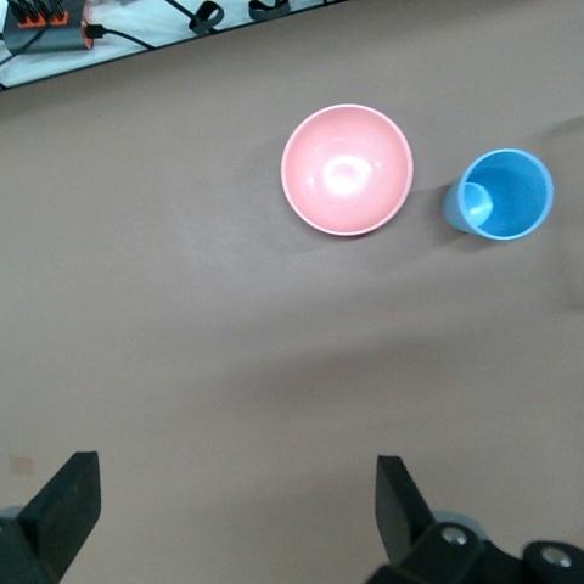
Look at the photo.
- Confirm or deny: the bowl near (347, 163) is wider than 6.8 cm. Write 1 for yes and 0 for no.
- 1
